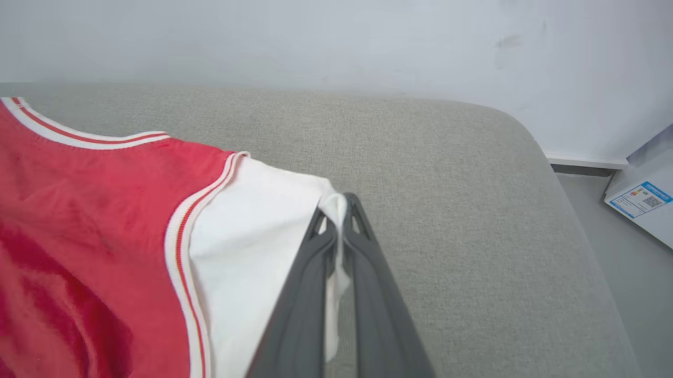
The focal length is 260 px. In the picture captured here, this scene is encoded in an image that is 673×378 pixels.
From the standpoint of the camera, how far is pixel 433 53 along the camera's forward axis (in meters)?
0.51

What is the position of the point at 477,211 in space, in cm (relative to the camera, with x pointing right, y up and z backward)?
(15.6, -2.9, -28.2)

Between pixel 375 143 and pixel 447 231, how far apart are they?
0.449ft

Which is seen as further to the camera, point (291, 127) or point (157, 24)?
point (157, 24)

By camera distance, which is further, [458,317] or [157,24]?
[157,24]

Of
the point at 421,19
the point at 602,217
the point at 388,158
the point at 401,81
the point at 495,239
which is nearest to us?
the point at 495,239

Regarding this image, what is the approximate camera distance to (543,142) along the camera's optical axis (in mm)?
675

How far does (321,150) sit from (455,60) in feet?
1.28

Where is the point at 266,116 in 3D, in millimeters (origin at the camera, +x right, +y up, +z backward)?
(-96, 94, -355)

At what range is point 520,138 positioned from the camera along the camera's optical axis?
371mm

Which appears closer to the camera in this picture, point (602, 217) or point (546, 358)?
point (546, 358)

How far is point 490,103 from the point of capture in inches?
23.24

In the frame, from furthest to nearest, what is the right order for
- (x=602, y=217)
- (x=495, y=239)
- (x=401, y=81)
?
1. (x=602, y=217)
2. (x=401, y=81)
3. (x=495, y=239)

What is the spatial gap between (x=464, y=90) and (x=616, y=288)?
22.63 inches

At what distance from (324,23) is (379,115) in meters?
0.24

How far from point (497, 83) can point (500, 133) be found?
257 mm

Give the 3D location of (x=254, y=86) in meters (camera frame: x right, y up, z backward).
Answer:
(-0.189, 0.230, -0.598)

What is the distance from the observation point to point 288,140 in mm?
325

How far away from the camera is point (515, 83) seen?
0.55 m

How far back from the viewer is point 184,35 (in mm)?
514

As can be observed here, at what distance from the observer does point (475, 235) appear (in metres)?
0.27

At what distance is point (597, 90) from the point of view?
54.0cm
